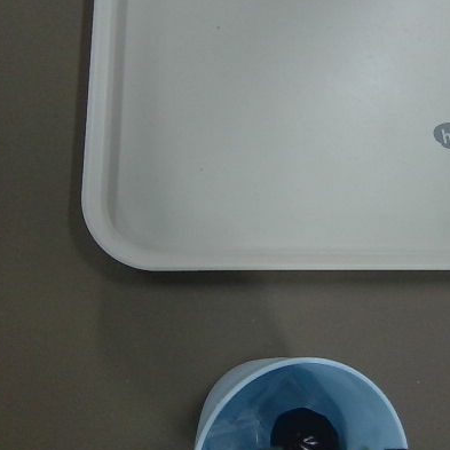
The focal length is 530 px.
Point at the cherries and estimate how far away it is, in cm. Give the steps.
Pixel: (308, 436)
Endpoints: (271, 437), (338, 437)
Span in pixels = 338 - 271 = 67 px
True span ≈ 3.0 cm
Distance from the camera = focal length · true span / span in pixels = 530 · 3.0 / 67 = 23.7 cm
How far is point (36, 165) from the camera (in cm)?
25.2
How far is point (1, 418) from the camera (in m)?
0.229
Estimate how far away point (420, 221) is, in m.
0.300
